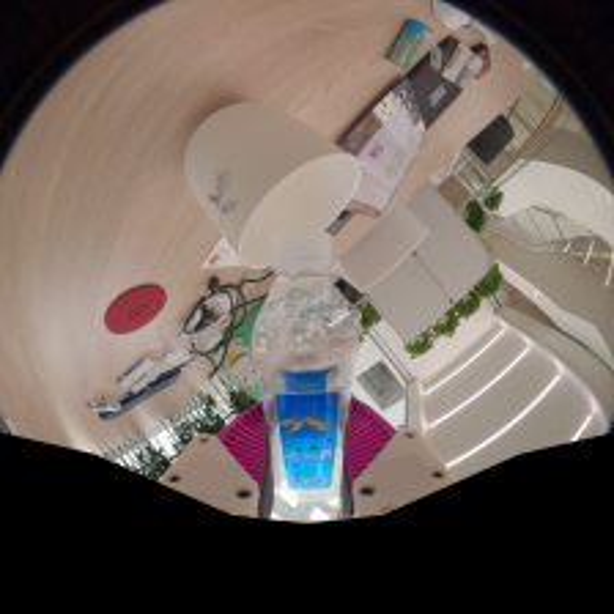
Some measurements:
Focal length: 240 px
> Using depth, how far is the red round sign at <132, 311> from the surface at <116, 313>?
2.5 cm
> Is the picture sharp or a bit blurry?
It is a bit blurry, with small details and text hard to make out.
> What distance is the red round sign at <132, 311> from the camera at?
22.3 cm
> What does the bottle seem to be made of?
Clear plastic
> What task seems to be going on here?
Pouring from a bottle into a cup
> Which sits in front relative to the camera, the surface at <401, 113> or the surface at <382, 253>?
the surface at <401, 113>
